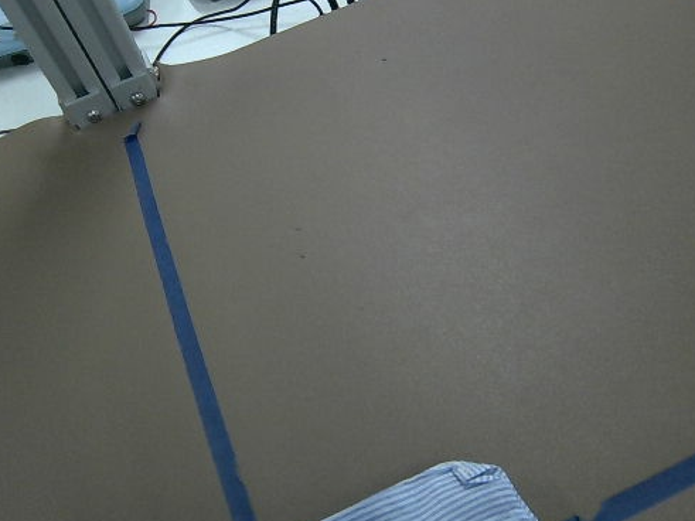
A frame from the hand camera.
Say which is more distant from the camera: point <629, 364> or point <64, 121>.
Point <64, 121>
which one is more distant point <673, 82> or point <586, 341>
Point <673, 82>
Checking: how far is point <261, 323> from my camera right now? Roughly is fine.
348 millimetres
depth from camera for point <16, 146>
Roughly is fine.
476 millimetres
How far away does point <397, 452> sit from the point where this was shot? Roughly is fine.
291 millimetres
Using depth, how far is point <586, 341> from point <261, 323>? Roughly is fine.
164 millimetres
